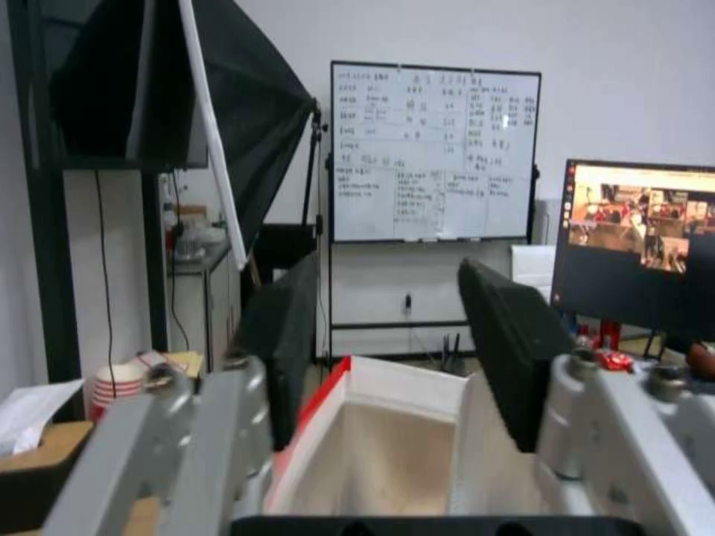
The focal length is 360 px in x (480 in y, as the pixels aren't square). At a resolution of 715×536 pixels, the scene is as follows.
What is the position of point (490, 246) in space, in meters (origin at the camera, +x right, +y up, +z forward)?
(0.948, 0.120, 2.587)

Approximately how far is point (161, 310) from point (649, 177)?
60.76 inches

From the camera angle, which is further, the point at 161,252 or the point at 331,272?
the point at 331,272

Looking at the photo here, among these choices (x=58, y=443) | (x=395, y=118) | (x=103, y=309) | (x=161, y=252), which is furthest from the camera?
(x=395, y=118)

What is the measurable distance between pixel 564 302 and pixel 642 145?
197.0 centimetres

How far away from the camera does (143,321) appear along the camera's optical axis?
3.810 feet

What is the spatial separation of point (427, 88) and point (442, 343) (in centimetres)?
137.0

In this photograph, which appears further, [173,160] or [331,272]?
[331,272]

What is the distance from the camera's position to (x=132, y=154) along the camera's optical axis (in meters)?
0.813

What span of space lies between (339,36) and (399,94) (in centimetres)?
44.9

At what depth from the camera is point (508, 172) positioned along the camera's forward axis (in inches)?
92.90

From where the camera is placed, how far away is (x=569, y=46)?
230.6 cm

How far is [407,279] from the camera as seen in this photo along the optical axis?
2603 mm

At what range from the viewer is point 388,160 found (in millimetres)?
2269

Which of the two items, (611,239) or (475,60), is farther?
(475,60)

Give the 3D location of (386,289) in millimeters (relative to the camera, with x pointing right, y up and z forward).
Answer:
(202, -113, 2606)

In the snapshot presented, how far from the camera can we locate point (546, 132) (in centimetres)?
238.3

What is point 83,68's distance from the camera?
0.659 meters

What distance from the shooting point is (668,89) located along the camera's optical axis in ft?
7.909

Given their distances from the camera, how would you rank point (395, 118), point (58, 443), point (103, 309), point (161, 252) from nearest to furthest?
1. point (58, 443)
2. point (103, 309)
3. point (161, 252)
4. point (395, 118)

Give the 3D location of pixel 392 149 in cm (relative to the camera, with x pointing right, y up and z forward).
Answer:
(21.7, 55.7, 225.8)

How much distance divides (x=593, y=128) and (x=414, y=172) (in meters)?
1.259

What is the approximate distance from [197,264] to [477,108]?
1.770 m
